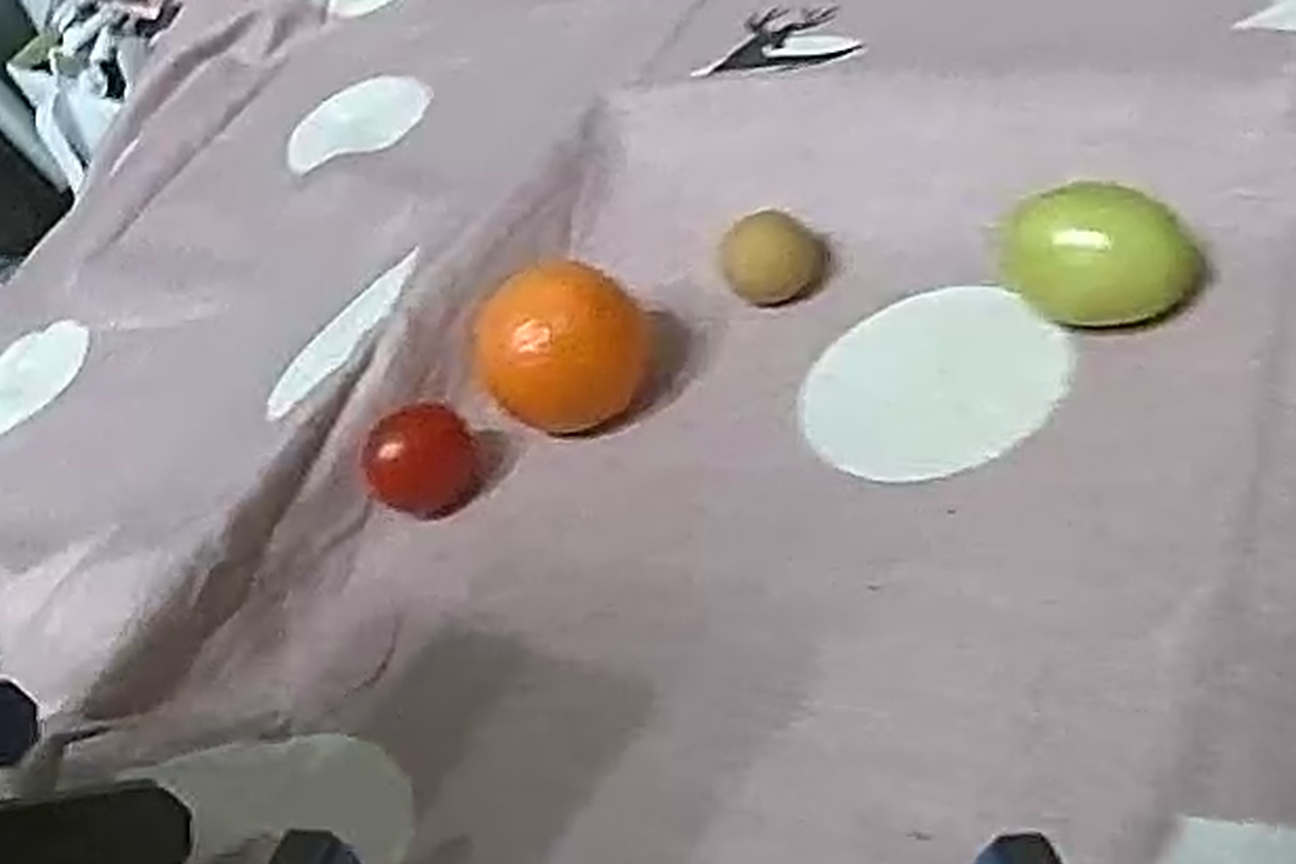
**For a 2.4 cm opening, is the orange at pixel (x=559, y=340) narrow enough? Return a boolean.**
False

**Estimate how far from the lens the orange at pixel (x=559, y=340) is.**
Approx. 32.8 cm.

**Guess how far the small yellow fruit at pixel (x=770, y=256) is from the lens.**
Approx. 35.0 cm.

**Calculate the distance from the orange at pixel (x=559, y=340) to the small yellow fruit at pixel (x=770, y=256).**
Approx. 6.5 cm.

